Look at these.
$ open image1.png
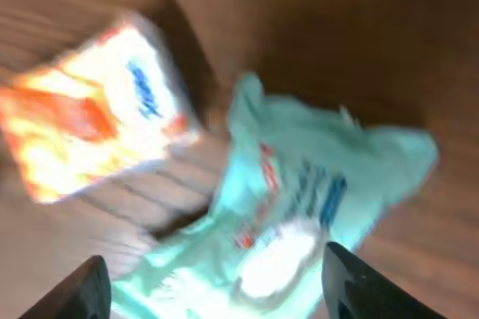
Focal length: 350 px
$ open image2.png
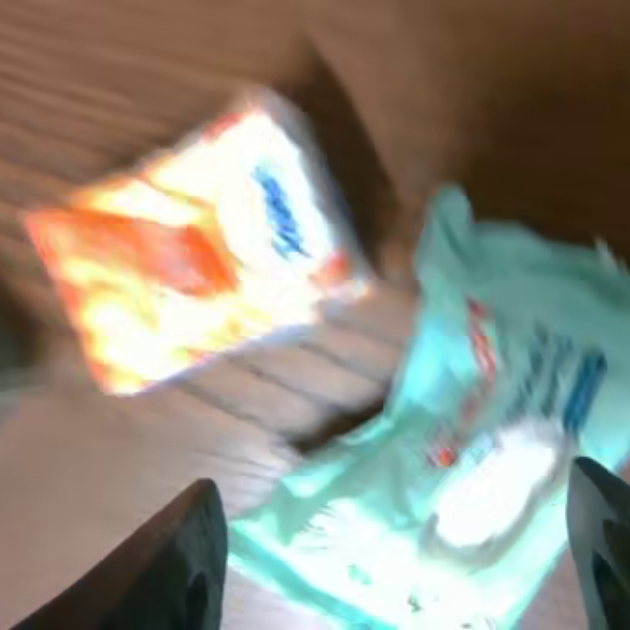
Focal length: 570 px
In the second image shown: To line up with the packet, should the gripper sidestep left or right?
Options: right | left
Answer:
left
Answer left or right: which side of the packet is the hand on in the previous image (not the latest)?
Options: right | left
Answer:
right
